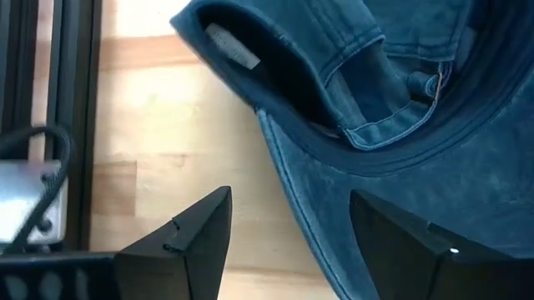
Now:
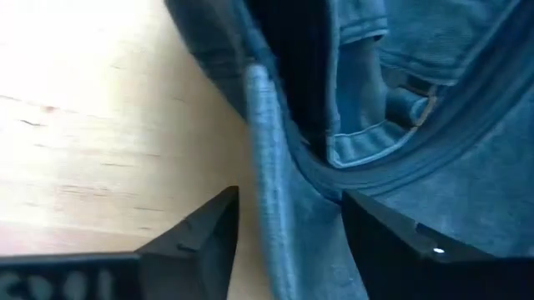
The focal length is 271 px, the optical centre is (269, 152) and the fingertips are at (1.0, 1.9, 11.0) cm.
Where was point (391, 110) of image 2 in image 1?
[413, 92]
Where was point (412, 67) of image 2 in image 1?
[419, 52]
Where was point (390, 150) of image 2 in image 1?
[415, 126]
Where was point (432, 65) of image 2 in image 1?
[432, 47]
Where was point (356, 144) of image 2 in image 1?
[384, 128]
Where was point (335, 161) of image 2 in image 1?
[360, 146]
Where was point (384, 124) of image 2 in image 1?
[410, 105]
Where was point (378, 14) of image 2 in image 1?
[367, 28]
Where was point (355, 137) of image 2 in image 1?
[383, 123]
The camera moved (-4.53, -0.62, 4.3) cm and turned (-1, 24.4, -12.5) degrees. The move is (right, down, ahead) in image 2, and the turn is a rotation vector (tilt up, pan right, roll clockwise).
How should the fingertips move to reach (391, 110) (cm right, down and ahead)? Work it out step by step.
Match in image 1: (413, 92)
Lens distortion: small
Corrected for the turn = (413, 92) rotated by (1, -24.4, 12.5) degrees = (295, 112)
Disparity in x = 295 - 391 = -96 px
Pixels from centre = 295 - 269 = 26 px
Depth = (focal length * move right - pixels from centre * move ahead) / disparity = (271 * (-4.53) - 26 * 4.3) / (-96) = (-1227.63 - 111.8) / (-96) = -1339.43 / (-96) = 14.0 cm
Right of the camera = (x - centre x) * depth / focal length = (391 - 269) * 14.0 / 271 = 6.3 cm
Down from the camera = (y - centre y) * depth / focal length = (110 - 152) * 14.0 / 271 = -2.2 cm
From the fingertips = (right, down, depth) - fingertips = (6.3, -2.2, 14.0) - (1.0, 1.9, 11.0) = (5.3, -4.1, 3.0) cm
Is that point where the fingertips would close? no
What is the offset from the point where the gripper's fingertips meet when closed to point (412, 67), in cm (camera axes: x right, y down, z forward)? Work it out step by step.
Match in image 1: (419, 52)
Lens distortion: small
Corrected for the turn = (419, 52) rotated by (1, -24.4, 12.5) degrees = (307, 79)
Disparity in x = 307 - 412 = -105 px
Pixels from centre = 307 - 269 = 38 px
Depth = (focal length * move right - pixels from centre * move ahead) / disparity = (271 * (-4.53) - 38 * 4.3) / (-105) = (-1227.63 - 163.4) / (-105) = -1391.03 / (-105) = 13.2 cm
Right of the camera = (x - centre x) * depth / focal length = (412 - 269) * 13.2 / 271 = 7.0 cm
Down from the camera = (y - centre y) * depth / focal length = (67 - 152) * 13.2 / 271 = -4.1 cm
From the fingertips = (right, down, depth) - fingertips = (7.0, -4.1, 13.2) - (1.0, 1.9, 11.0) = (6.0, -6.0, 2.2) cm
Is that point where the fingertips would close? no
